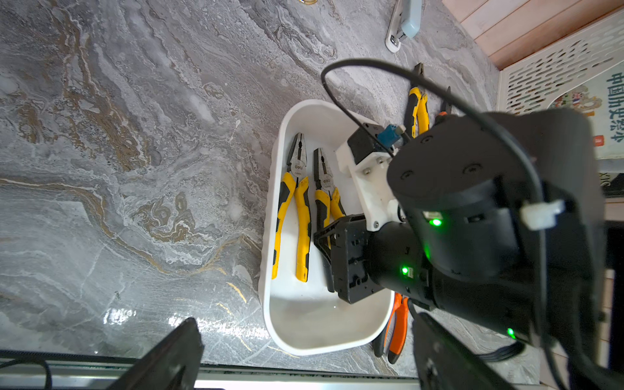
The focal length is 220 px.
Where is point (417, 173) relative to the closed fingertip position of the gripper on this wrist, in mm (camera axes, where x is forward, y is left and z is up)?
(16, -56, 63)

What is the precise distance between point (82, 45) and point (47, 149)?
0.097 m

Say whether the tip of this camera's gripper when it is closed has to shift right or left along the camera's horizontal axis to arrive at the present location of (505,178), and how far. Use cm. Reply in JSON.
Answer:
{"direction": "right", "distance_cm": 7.6}

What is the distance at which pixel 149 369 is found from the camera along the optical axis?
65 millimetres

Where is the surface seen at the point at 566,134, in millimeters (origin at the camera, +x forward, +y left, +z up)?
(81, -96, 23)

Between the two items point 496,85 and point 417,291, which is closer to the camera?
point 417,291

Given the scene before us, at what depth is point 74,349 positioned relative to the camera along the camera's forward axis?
184mm

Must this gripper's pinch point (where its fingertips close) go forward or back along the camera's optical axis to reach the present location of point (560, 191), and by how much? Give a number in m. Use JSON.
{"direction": "back", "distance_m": 0.021}

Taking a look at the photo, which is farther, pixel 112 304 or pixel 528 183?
pixel 112 304

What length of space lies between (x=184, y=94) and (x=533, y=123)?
282 millimetres

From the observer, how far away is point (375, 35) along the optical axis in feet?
1.235

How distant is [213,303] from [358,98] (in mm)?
335

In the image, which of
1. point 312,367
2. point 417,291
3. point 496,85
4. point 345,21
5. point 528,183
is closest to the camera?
point 528,183

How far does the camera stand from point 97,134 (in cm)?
20.3

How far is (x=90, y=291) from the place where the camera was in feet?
0.630

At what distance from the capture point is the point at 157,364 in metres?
0.067

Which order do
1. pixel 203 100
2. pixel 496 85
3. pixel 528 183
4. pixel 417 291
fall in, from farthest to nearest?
pixel 496 85 → pixel 203 100 → pixel 417 291 → pixel 528 183

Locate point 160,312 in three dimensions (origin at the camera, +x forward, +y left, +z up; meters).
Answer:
(0.213, 0.142, -0.103)

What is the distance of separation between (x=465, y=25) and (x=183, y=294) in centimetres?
74.7

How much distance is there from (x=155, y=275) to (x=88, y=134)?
0.136 meters

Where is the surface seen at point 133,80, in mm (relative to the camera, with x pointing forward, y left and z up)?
(218, 173, 112)

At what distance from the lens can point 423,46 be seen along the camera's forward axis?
1.430ft

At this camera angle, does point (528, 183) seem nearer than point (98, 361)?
Yes

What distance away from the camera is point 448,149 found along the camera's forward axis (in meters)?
0.107

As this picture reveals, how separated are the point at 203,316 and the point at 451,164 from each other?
253 millimetres

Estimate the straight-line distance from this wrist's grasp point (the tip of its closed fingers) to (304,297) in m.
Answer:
0.194

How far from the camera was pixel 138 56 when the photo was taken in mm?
222
